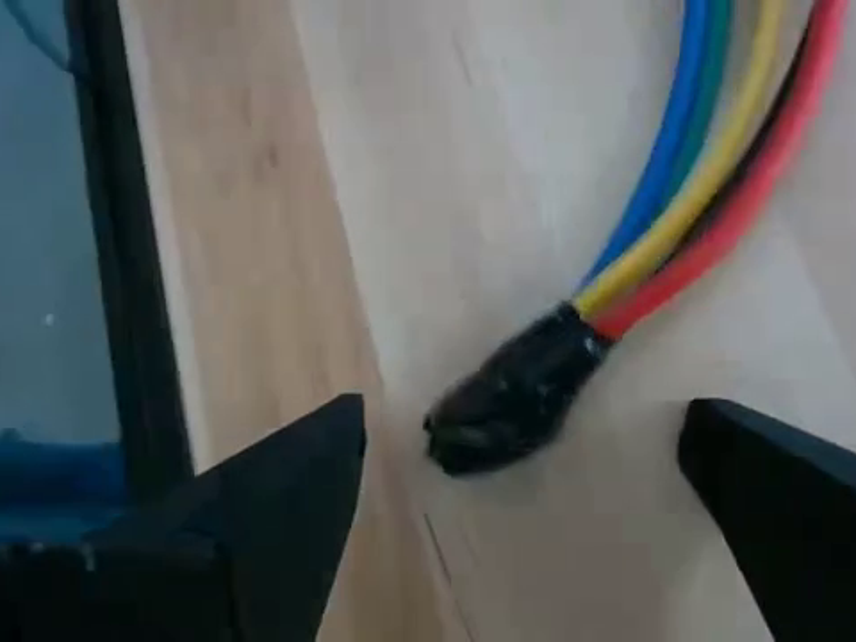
Query: Horizontally in the photo, is the path from the small black connector block near (x=493, y=419) to the thin black strip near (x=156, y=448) to the right or to the left?
Result: left
Query: Would the small black connector block near (x=493, y=419) be too wide to fit between fingers spread 32 mm apart? Reply YES or NO.
Result: NO
